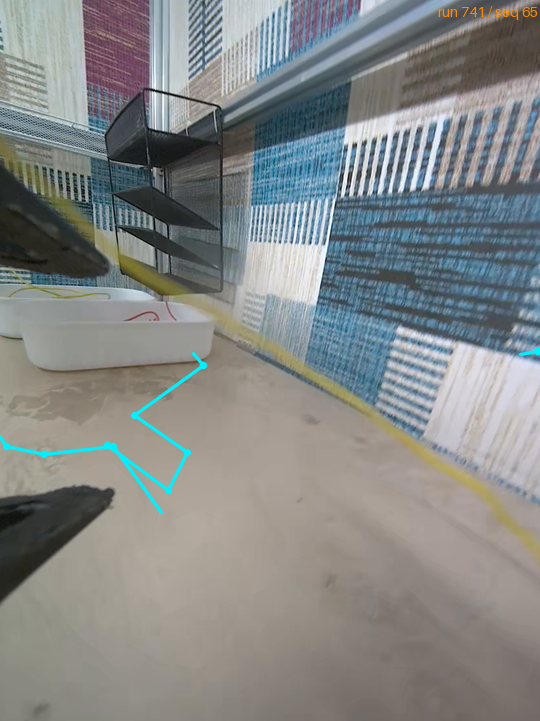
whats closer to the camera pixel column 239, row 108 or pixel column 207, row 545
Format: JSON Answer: {"result": "pixel column 207, row 545"}
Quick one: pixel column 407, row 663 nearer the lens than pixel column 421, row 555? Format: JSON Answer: {"result": true}
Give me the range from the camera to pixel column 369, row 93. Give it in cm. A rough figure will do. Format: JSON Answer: {"result_cm": 40}
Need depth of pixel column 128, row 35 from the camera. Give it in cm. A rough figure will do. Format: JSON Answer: {"result_cm": 82}
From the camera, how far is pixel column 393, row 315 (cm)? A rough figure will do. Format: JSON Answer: {"result_cm": 39}
